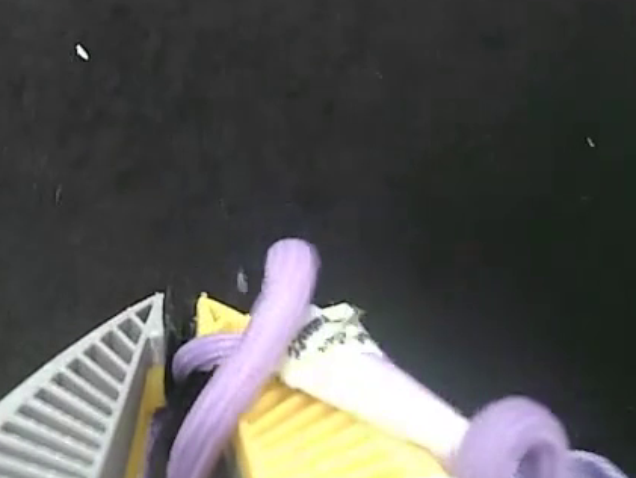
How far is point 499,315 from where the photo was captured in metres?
0.27

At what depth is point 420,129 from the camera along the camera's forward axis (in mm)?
265

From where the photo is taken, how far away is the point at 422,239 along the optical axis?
0.872 ft

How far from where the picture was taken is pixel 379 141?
0.865 ft

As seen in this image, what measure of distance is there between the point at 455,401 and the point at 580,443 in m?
0.05

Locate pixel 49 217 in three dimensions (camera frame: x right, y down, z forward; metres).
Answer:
(-0.103, -0.008, 0.254)

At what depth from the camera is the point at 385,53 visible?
26.3 cm

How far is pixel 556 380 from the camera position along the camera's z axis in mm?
271

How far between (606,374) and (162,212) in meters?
0.18

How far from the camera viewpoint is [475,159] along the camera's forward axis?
267 millimetres

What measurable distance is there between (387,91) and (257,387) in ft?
0.60

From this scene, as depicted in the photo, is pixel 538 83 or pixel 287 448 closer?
pixel 287 448

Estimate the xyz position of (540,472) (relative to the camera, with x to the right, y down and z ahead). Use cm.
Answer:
(3.1, 3.2, 10.3)

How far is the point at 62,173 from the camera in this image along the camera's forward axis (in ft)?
0.83

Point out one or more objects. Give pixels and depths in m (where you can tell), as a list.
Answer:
- white tag (360,371): 0.103 m
- purple cord (222,400)

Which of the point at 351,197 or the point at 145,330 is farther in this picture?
the point at 351,197

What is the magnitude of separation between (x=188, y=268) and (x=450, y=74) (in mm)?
125

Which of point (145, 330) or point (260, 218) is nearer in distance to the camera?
point (145, 330)
